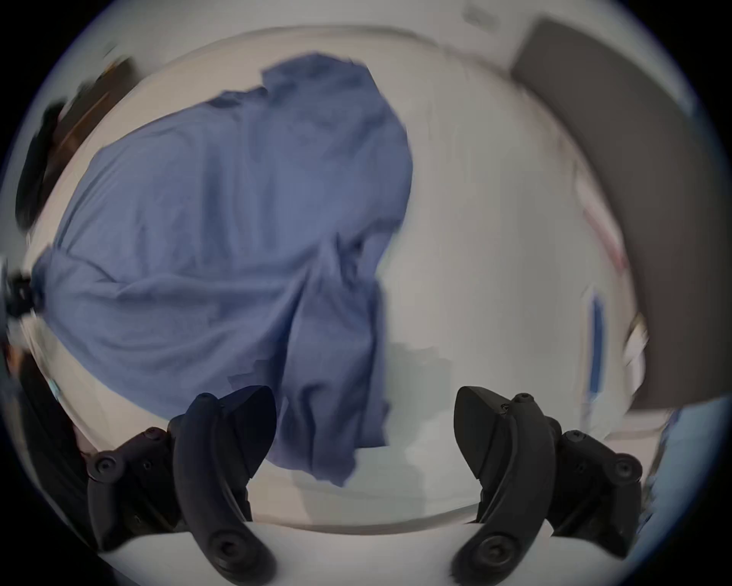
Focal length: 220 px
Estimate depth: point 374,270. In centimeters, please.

Approx. 16.3 centimetres.

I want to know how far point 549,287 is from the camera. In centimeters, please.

Approx. 20.0 centimetres.

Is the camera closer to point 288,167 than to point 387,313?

No.

